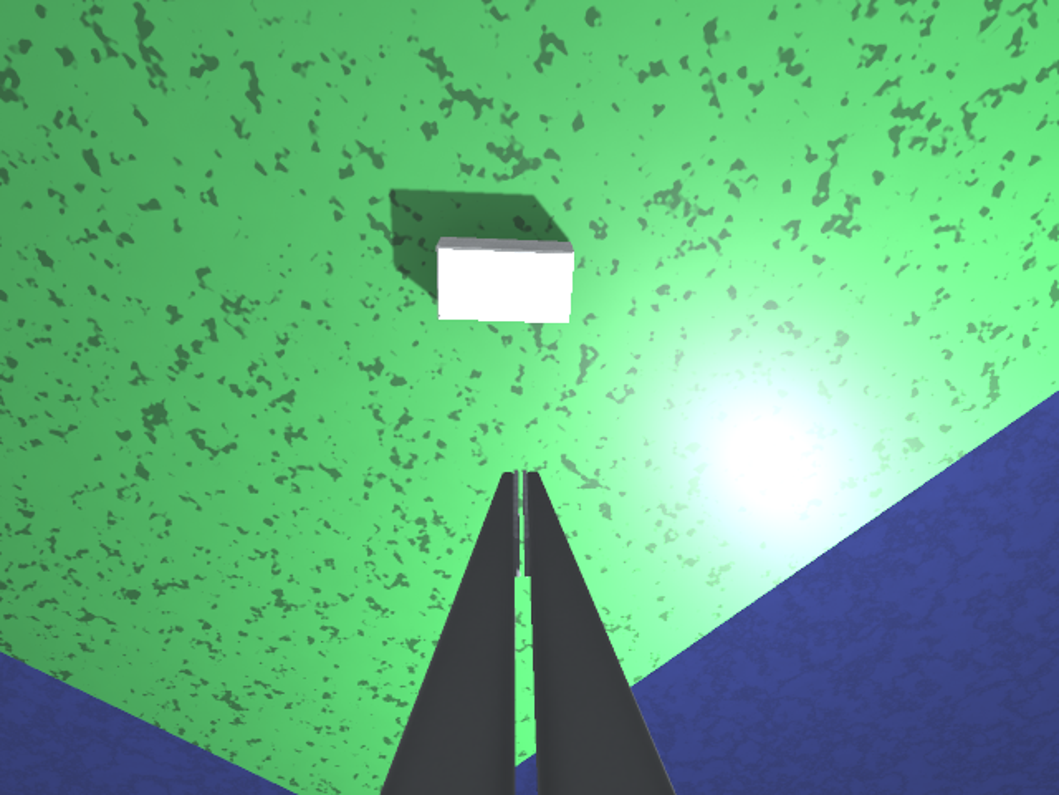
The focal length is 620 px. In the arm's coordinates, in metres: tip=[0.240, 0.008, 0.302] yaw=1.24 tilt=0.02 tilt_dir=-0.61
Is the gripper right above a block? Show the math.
Block: pixel (503, 279)
Going straight down, the gripper lands at: (518, 270)
Offset right in the picture ~ -0.008 m
Offset up in the picture ~ -0.005 m
Picture right, in the arm's axes = (cos(yaw), sin(yaw)) = (cos(1.24), sin(1.24)) = (0.325, 0.946)
Picture up, in the arm's axes = (-sin(yaw), cos(yaw)) = (-0.946, 0.325)
Move = offset right * picture right + offset up * picture up = -0.008 * (0.325, 0.946) + (-0.005) * (-0.946, 0.325) = (0.002, -0.009) m
Goal = tip + move = (0.240, 0.008) + (0.002, -0.009) = (0.242, -0.001) m
Length of the move = sqrt(0.002**2 + (-0.009)**2) = 0.009 m
Lined up (within 0.02 m)? 0.009 < 0.02, so yes
